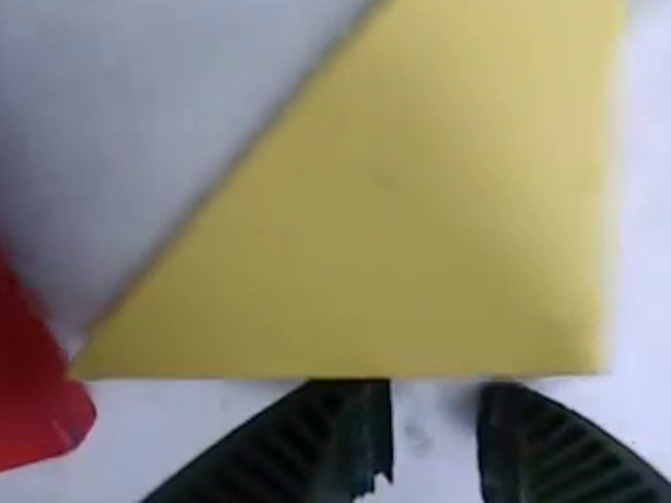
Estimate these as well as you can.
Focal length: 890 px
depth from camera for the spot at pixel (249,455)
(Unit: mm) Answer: 108 mm
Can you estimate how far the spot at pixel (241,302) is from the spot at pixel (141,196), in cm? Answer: 2.0 cm
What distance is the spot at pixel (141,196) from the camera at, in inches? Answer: 4.9 in
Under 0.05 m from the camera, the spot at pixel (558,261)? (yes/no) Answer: no
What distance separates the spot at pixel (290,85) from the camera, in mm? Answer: 114 mm
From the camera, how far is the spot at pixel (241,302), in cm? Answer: 12.9 cm
